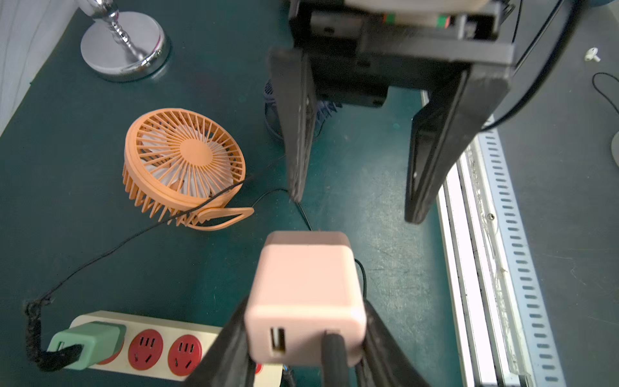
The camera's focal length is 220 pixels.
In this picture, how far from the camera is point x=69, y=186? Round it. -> 32 centimetres
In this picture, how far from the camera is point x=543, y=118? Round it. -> 41 centimetres
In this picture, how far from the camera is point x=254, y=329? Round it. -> 7 centimetres
